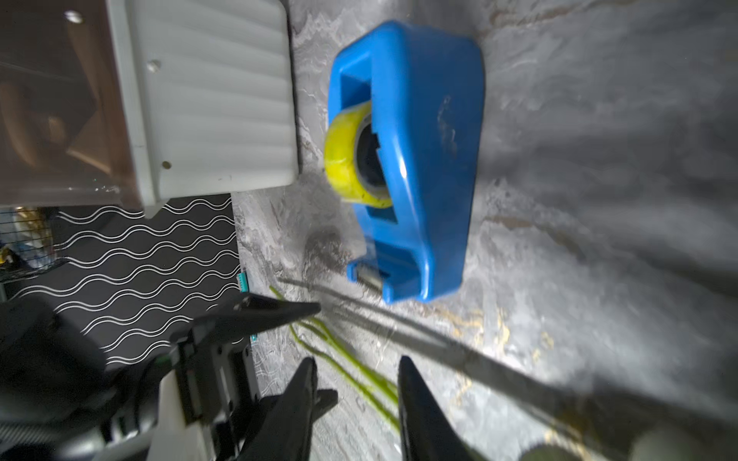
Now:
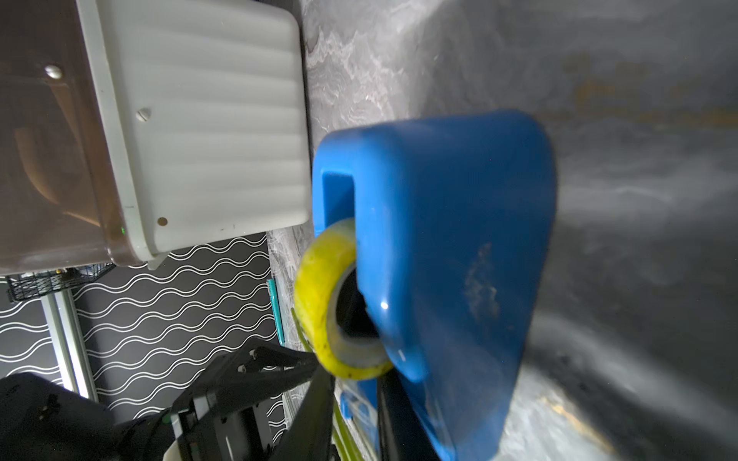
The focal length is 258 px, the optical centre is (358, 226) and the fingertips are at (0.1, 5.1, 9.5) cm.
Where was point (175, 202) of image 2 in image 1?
[179, 149]
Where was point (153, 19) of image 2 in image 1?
out of view
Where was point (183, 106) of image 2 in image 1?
[189, 64]
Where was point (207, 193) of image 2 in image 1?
[207, 144]
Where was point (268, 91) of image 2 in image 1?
[262, 62]
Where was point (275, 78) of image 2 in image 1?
[267, 52]
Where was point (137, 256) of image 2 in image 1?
[141, 197]
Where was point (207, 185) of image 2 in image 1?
[208, 137]
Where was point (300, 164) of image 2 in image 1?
[287, 129]
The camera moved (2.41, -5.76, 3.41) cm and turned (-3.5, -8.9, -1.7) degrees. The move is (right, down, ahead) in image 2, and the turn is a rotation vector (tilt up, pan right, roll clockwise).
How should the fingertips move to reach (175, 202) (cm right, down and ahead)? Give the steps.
Same point in image 1: (179, 149)
Lens distortion: small
With the camera's turn undone = (179, 149) rotated by (3.5, 8.9, 1.7) degrees = (233, 135)
Shift in y = 135 − 202 = -67 px
Pixels from centre = 135 − 226 = -91 px
Depth = (focal length × move down − pixels from centre × move ahead) / shift = (258 × (-5.76) − (-91) × 3.41) / (-67) = (-1486.08 − (-310.31)) / (-67) = -1175.77 / (-67) = 17.5 cm
Right of the camera ≈ -12.3 cm
Down from the camera ≈ -1.5 cm
Offset = (right, down, depth) − fingertips = (-12.3, -1.5, 17.5) − (0.1, 5.1, 9.5) = (-12.4, -6.6, 8.0) cm
Between the fingers? no
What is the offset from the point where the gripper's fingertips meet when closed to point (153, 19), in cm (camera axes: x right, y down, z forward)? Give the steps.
Same point in image 1: out of view, so can't triangulate
Depth ≈ 16.3 cm
Right of the camera ≈ -13.0 cm
Down from the camera ≈ -12.2 cm
Offset = (right, down, depth) − fingertips = (-13.0, -12.2, 16.3) − (0.1, 5.1, 9.5) = (-13.1, -17.3, 6.8) cm
Between the fingers? no
